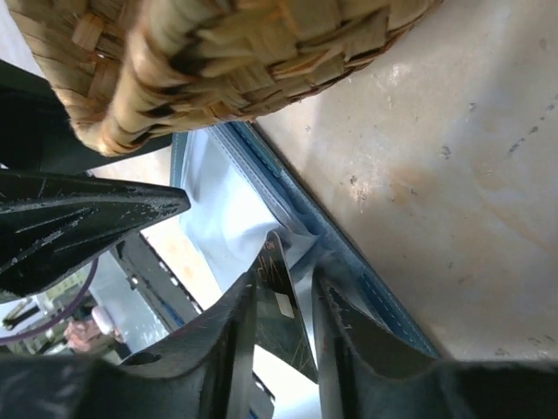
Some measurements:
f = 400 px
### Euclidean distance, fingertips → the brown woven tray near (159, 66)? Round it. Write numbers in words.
Eleven centimetres.

